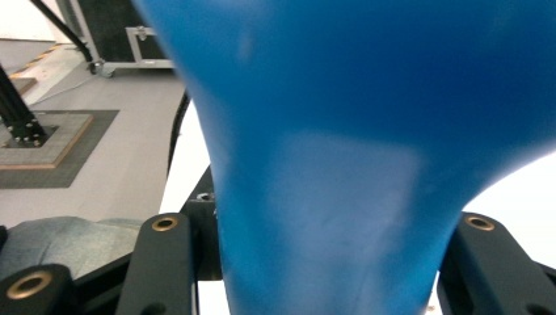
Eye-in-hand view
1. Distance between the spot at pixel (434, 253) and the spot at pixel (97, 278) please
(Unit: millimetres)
About 78 millimetres apart.
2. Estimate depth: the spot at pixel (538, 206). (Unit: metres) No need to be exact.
Estimated at 0.32 metres.
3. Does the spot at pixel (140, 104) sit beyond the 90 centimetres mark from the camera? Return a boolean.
true
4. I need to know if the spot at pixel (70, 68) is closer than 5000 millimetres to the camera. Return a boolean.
true
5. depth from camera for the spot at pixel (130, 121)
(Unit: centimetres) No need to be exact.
Around 159 centimetres.
